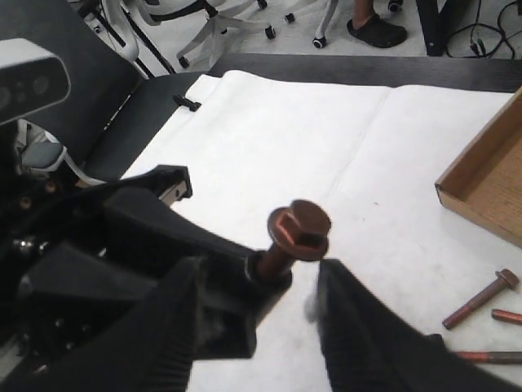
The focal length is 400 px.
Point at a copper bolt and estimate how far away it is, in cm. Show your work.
Pixel: (299, 226)
Edges: (275, 210), (299, 259)
Apparent span = sqrt((299 - 275)**2 + (259 - 210)**2) = 55 px
Physical span ~ 1.6 cm
Distance = focal length * physical span / apparent span = 400 * 1.6 / 55 = 11.6 cm
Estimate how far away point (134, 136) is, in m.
1.411
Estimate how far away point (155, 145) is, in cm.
73.2
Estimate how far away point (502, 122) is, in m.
0.414
